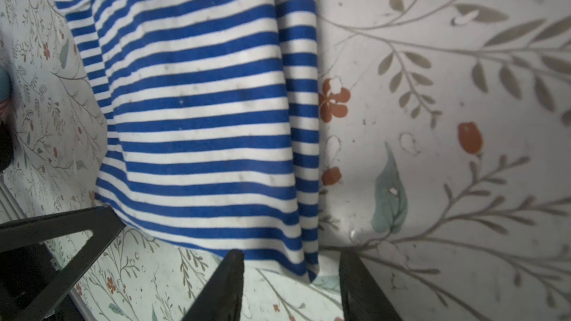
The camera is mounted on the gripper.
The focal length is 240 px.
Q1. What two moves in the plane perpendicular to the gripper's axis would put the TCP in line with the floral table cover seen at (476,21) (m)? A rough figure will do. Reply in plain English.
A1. To face the floral table cover seen at (476,21) head-on, the hand should translate 0.06 meters to the right and 0.08 meters up.

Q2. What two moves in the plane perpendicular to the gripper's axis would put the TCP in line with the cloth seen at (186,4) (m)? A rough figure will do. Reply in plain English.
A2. To face the cloth seen at (186,4) head-on, the hand should translate 0.04 meters to the left and 0.09 meters up.

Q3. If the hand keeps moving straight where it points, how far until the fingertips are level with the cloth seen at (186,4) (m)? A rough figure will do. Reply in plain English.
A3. The forward distance from the fingertips along the approach axis to the cloth seen at (186,4) is 0.05 meters.

